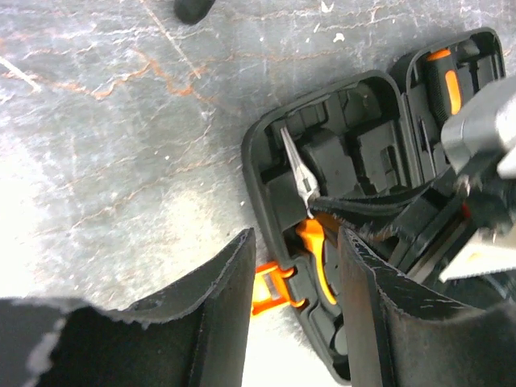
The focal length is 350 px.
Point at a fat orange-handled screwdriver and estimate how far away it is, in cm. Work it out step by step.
Pixel: (444, 90)
Edges: (428, 90), (458, 84)
Size in pixels = sqrt((458 - 428)^2 + (90 - 84)^2) = 31 px
True size: about 2.7 cm
Distance from the camera = focal length * true size / size in pixels = 350 * 2.7 / 31 = 30.5 cm
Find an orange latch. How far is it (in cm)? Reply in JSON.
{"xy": [264, 302], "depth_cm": 27.7}
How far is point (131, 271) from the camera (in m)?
0.228
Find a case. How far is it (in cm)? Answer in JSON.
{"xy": [360, 124], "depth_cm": 29.7}
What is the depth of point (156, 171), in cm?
22.6
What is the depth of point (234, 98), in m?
0.245
